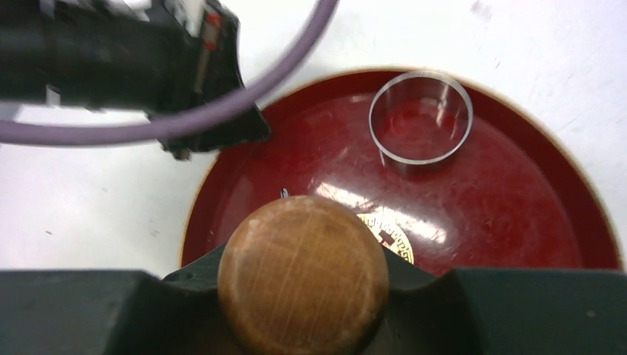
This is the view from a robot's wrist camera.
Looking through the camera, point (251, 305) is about 66 mm away.
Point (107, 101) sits 180 mm from the camera.
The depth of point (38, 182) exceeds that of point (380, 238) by 118 mm.
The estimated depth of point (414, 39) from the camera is 284 mm.
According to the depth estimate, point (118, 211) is 327 mm from the camera.
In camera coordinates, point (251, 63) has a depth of 324 mm.
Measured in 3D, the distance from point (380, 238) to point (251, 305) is 198 mm.
